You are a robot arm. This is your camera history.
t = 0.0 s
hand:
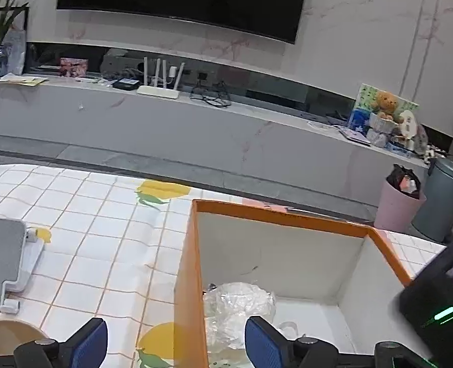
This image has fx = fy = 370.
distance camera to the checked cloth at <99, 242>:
0.42 meters.
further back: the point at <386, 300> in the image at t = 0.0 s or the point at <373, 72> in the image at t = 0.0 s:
The point at <373, 72> in the image at t = 0.0 s.
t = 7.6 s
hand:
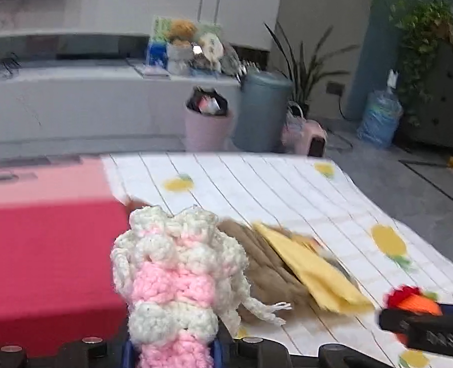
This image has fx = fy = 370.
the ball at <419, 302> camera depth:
0.25 meters.
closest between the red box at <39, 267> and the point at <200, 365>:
The point at <200, 365>.
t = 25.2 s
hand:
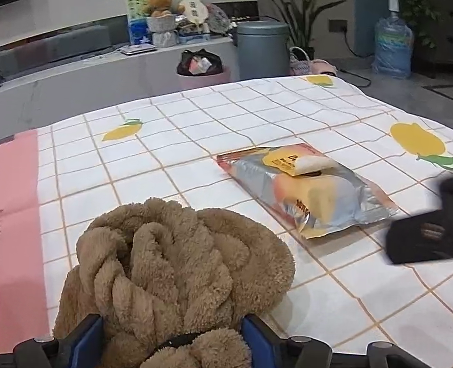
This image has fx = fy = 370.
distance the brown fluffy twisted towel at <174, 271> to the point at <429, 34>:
2.80 meters.
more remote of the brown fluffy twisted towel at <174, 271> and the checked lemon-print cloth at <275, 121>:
The checked lemon-print cloth.
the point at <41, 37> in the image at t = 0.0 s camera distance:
1.70 meters.
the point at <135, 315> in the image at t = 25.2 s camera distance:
0.12 meters.
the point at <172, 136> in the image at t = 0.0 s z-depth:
1.71 meters.
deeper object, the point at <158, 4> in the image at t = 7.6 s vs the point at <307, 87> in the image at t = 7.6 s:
The point at <307, 87> in the image at t = 7.6 s.
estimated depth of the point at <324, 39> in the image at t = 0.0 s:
1.77 meters.
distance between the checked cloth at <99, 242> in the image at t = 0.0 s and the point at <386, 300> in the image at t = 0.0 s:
0.32 meters.
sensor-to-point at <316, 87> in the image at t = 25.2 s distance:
0.55 meters.
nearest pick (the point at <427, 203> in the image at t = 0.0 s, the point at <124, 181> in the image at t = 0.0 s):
The point at <124, 181> in the image at t = 0.0 s.
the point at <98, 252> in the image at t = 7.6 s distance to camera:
0.21 meters.
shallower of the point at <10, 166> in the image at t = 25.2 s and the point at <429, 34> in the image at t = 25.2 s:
The point at <10, 166> in the image at t = 25.2 s.
